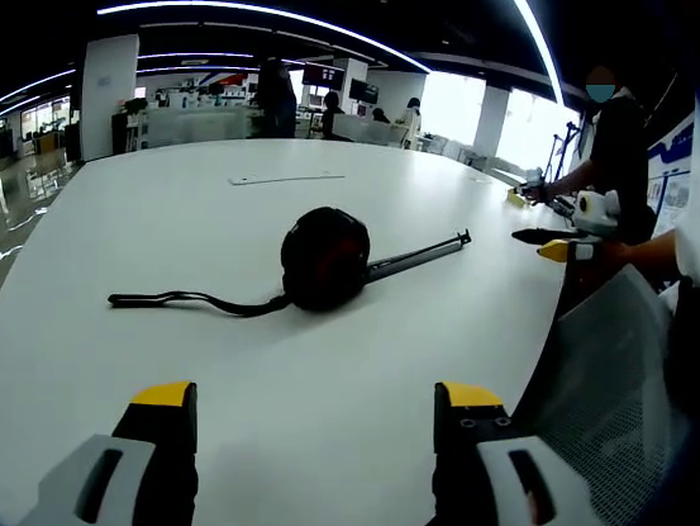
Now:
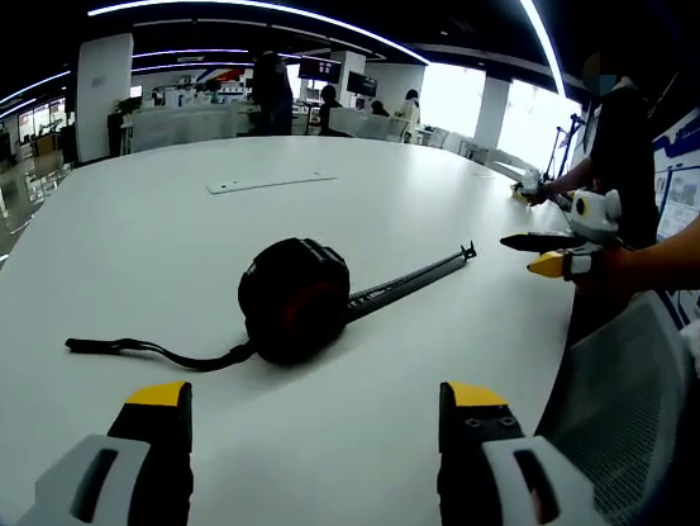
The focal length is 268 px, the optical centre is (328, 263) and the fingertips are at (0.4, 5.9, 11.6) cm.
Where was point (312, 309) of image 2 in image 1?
[342, 264]
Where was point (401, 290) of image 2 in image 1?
[407, 263]
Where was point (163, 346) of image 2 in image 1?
[210, 294]
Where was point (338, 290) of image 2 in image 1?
[361, 253]
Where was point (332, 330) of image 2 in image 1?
[354, 286]
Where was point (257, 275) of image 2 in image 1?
[299, 233]
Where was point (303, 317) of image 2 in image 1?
[334, 270]
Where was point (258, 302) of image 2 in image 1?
[298, 256]
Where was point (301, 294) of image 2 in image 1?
[336, 248]
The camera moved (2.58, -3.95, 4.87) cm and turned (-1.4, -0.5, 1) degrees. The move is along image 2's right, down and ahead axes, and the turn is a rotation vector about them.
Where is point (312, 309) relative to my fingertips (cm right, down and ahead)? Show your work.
Same point in image 1: (342, 264)
Lens distortion: small
With the camera's turn undone = (342, 264) rotated by (1.4, 0.5, -1) degrees = (344, 257)
Parallax in y = 257 − 309 = -52 px
Pixels from centre = 257 − 263 = -6 px
Depth = (focal length × move down − pixels from centre × move ahead) / parallax = (268 × (-3.95) − (-6) × 4.87) / (-52) = (-1058.6 − (-29.22)) / (-52) = -1029.38 / (-52) = 19.8 cm
Right of the camera = (x − centre x) × depth / focal length = (312 − 328) × 19.8 / 268 = -1.2 cm
Down from the camera = (y − centre y) × depth / focal length = (309 − 263) × 19.8 / 268 = 3.4 cm
From the fingertips = (right, down, depth) − fingertips = (-1.2, 3.4, 19.8) − (0.4, 5.9, 11.6) = (-1.6, -2.5, 8.2) cm
Would closing now pinch that exact spot? no
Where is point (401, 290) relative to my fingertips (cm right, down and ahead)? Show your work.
Same point in image 1: (407, 263)
Lens distortion: small
With the camera's turn undone = (407, 263) rotated by (1.4, 0.5, -1) degrees = (410, 255)
Parallax in y = 255 − 290 = -35 px
Pixels from centre = 255 − 263 = -8 px
Depth = (focal length × move down − pixels from centre × move ahead) / parallax = (268 × (-3.95) − (-8) × 4.87) / (-35) = (-1058.6 − (-38.96)) / (-35) = -1019.64 / (-35) = 29.1 cm
Right of the camera ≈ 8.2 cm
Down from the camera ≈ 3.0 cm
From the fingertips = (right, down, depth) − fingertips = (8.2, 3.0, 29.1) − (0.4, 5.9, 11.6) = (7.8, -2.9, 17.5) cm
Would closing now pinch that exact spot? no
